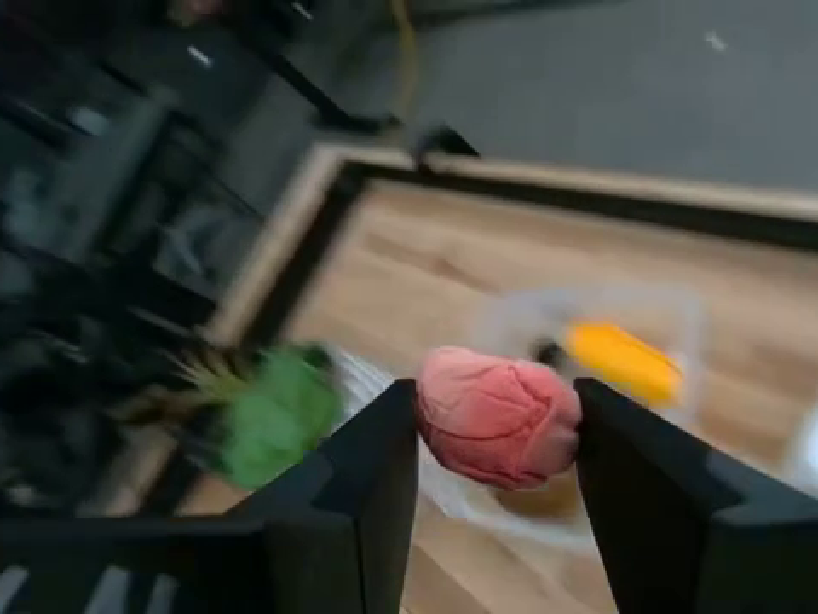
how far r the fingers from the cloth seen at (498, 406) ~0.015m
